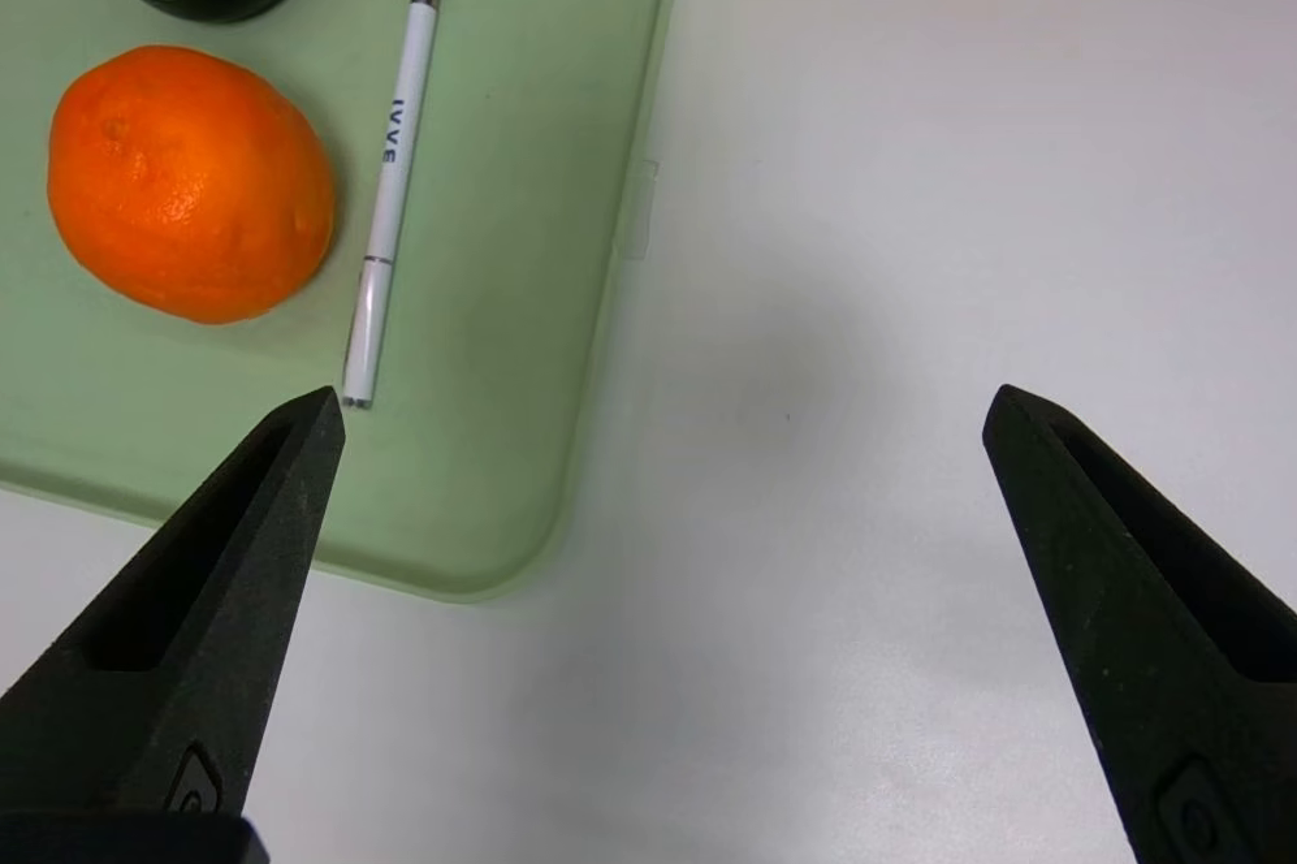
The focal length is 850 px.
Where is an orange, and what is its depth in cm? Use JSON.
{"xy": [191, 173], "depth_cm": 21.1}
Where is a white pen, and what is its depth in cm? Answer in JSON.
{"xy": [400, 124], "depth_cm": 26.4}
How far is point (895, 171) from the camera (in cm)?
24.2
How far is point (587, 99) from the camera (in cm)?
26.1
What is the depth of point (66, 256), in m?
0.299
